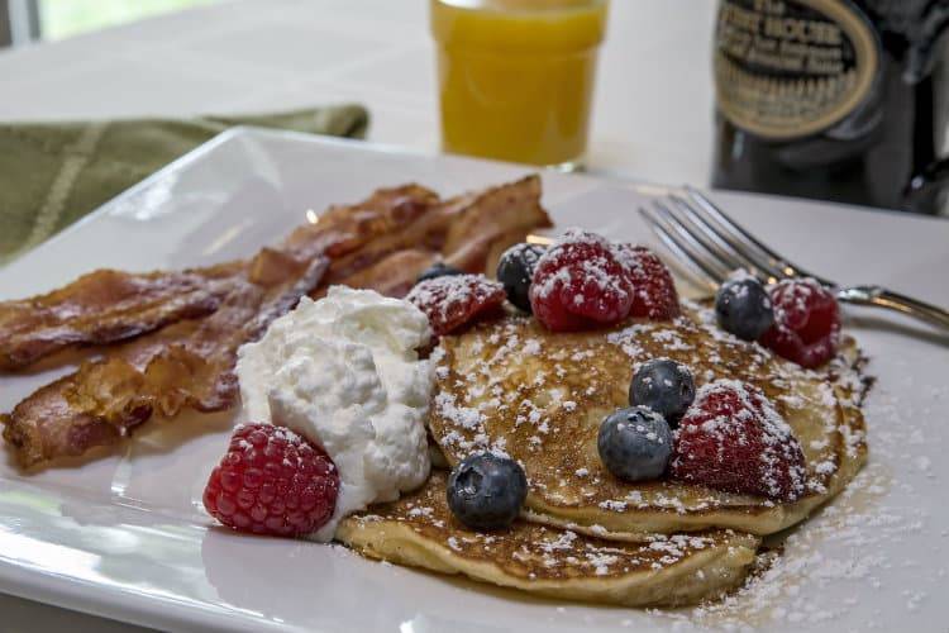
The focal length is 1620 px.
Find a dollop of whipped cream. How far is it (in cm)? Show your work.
Pixel: (348, 390)
Edges: (305, 299), (396, 496)
Size in the image = sqrt((396 - 305)**2 + (496 - 299)**2) = 217 px
Real size ~ 4.1 cm
Distance = focal length * real size / size in the image = 1620 * 4.1 / 217 = 30.6 cm
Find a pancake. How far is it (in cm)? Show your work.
Pixel: (594, 382)
Edges: (434, 401), (863, 443)
Size in the image = sqrt((863 - 434)**2 + (443 - 401)**2) = 431 px
Real size ~ 8.2 cm
Distance = focal length * real size / size in the image = 1620 * 8.2 / 431 = 30.8 cm
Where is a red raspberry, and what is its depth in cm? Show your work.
Pixel: (738, 444)
Edges: (685, 415), (804, 480)
Size in the image = sqrt((804 - 685)**2 + (480 - 415)**2) = 136 px
Real size ~ 2.4 cm
Distance = focal length * real size / size in the image = 1620 * 2.4 / 136 = 28.6 cm
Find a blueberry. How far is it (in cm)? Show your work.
Pixel: (487, 491)
Edges: (448, 501), (527, 480)
Size in the image = sqrt((527 - 448)**2 + (501 - 480)**2) = 82 px
Real size ~ 1.4 cm
Distance = focal length * real size / size in the image = 1620 * 1.4 / 82 = 27.7 cm
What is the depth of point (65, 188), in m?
0.429
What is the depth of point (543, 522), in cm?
28.7
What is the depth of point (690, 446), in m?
0.290
